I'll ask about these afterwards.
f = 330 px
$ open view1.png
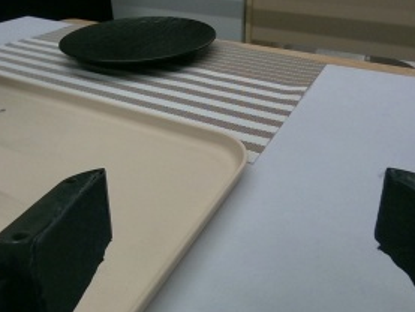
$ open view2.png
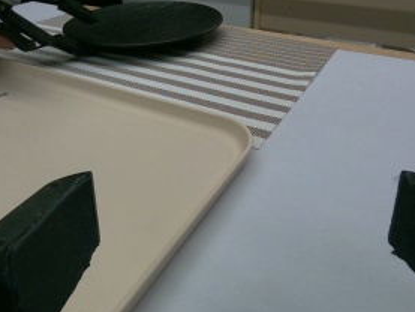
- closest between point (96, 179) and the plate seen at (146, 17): point (96, 179)
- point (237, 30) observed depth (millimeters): 467
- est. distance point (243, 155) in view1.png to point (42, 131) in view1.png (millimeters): 177
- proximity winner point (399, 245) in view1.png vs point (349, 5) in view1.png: point (399, 245) in view1.png
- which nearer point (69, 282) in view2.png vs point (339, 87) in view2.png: point (69, 282) in view2.png
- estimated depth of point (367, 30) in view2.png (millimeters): 1289
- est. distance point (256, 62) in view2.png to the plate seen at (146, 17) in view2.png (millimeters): 207
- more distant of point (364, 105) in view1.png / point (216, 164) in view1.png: point (364, 105) in view1.png
